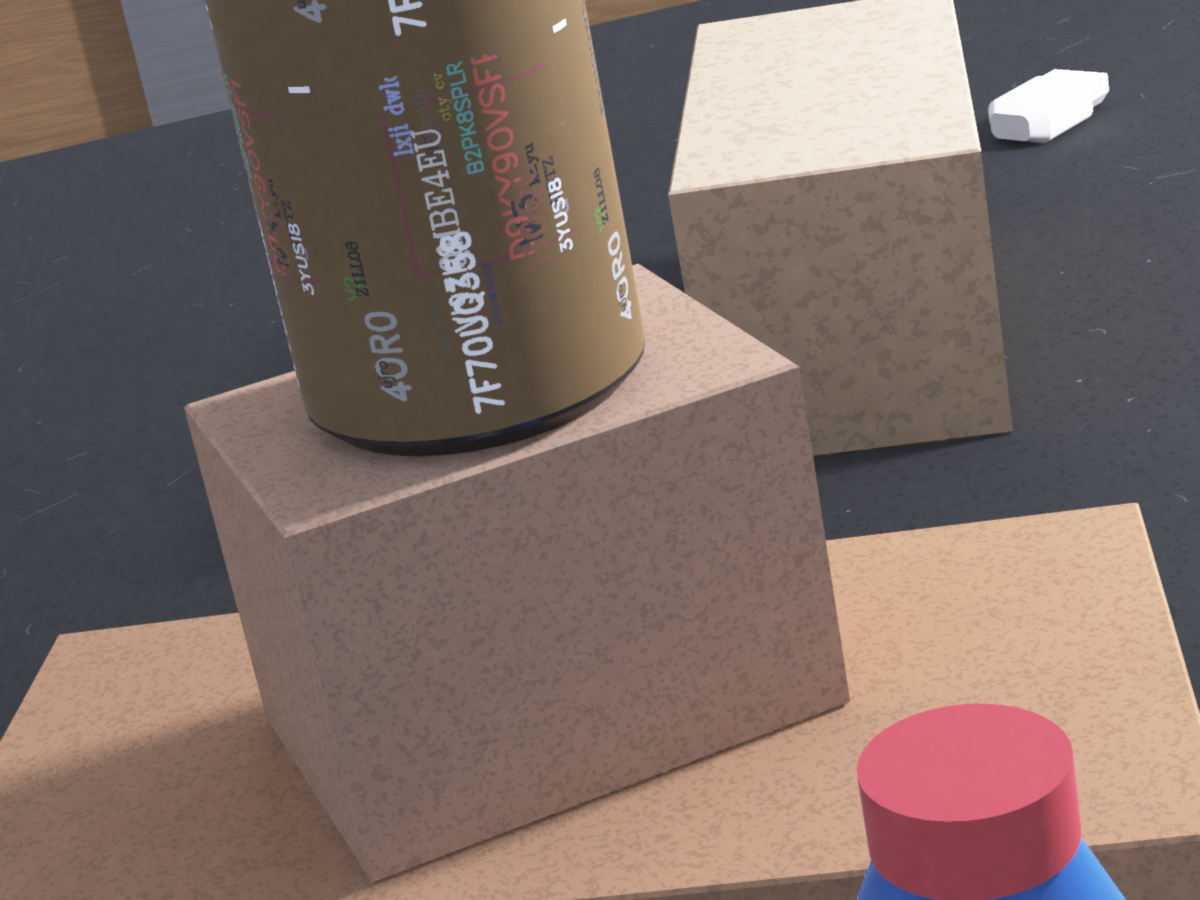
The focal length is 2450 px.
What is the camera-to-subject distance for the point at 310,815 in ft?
1.580

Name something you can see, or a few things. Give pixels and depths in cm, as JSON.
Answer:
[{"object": "box", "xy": [530, 591], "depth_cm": 44.8}]

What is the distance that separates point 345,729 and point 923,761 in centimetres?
13.5

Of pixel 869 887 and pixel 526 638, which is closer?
pixel 869 887

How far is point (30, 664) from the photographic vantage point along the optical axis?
0.664 m

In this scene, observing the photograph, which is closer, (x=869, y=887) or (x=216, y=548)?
(x=869, y=887)

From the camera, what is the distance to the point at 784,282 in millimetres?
674

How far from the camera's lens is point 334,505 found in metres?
0.432

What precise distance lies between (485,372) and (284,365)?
1.357ft

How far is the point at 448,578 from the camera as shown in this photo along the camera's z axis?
44.0cm

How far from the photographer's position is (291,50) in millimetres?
412

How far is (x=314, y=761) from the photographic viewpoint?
474mm

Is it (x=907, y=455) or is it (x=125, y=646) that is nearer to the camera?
(x=125, y=646)

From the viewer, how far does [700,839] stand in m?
0.450

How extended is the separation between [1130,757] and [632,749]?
9.3 cm

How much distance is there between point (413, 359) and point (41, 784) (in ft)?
0.472

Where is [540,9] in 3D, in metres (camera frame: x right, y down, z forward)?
(-0.010, -0.075, 0.419)

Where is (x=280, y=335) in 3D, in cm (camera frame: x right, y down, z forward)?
(-11.3, -4.0, 86.4)
